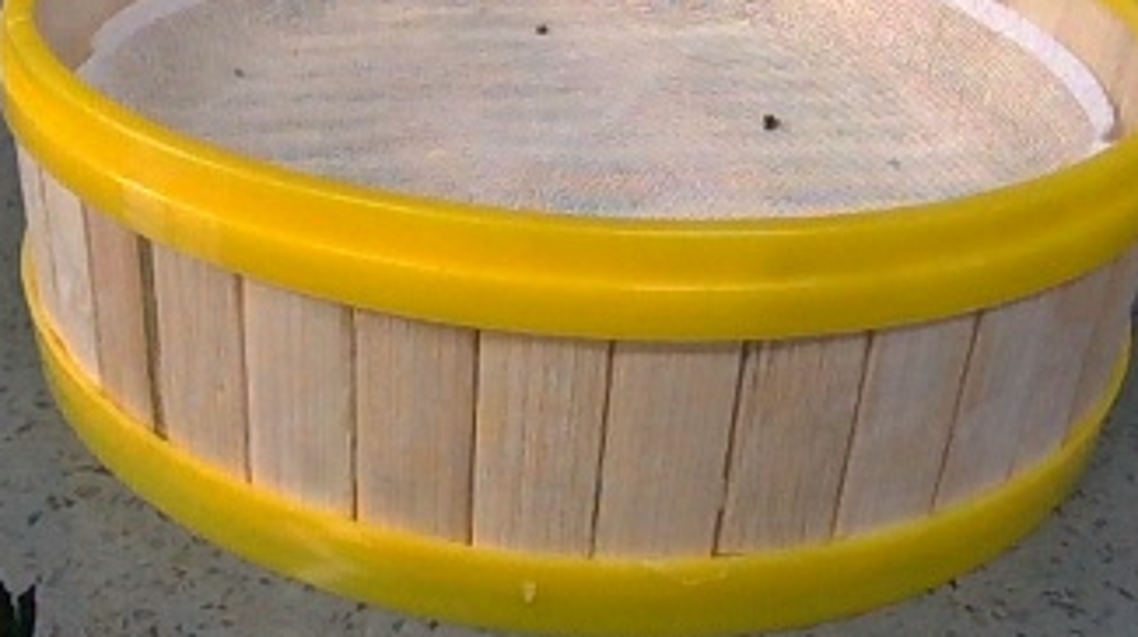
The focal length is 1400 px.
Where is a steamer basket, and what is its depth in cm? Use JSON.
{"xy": [446, 411], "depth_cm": 19.2}
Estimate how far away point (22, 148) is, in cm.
22.4
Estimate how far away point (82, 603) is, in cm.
21.1
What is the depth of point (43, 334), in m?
0.246
